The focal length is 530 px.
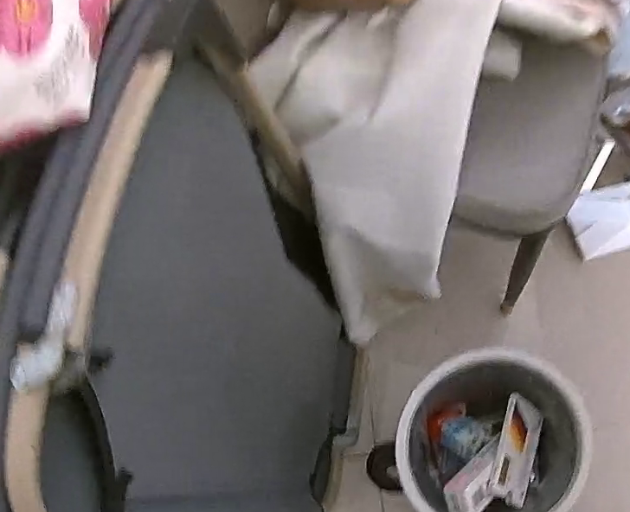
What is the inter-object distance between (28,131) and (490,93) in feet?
1.598

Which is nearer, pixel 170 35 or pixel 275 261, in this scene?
pixel 170 35

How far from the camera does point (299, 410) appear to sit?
701 mm

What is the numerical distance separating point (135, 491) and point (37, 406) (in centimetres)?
13.2

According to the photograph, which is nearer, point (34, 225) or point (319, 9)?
point (34, 225)

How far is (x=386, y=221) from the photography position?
22.53 inches

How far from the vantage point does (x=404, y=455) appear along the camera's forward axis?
614 millimetres

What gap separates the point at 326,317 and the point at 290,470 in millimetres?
221

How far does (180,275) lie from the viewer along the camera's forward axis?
0.409m

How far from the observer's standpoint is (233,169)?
18.62 inches

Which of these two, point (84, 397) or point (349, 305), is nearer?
point (84, 397)

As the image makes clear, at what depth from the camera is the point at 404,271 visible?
0.660m

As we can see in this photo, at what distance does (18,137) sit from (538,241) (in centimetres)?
56.7

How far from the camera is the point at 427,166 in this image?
514mm

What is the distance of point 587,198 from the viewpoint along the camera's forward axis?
36.51 inches

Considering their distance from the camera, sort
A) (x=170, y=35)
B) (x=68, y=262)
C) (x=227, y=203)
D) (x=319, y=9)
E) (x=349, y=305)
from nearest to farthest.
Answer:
1. (x=68, y=262)
2. (x=170, y=35)
3. (x=227, y=203)
4. (x=319, y=9)
5. (x=349, y=305)

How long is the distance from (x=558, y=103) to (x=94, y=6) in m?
0.492

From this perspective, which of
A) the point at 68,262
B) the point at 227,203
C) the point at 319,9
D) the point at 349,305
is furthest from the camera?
the point at 349,305

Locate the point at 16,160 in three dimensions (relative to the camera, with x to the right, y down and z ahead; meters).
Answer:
(-0.208, -0.078, 0.328)

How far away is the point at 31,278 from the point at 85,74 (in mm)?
136

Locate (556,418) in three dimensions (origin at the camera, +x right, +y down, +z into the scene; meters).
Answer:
(0.323, 0.210, 0.636)

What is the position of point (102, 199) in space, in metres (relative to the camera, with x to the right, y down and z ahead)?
(-0.124, -0.038, 0.295)

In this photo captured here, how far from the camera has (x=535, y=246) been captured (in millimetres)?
633
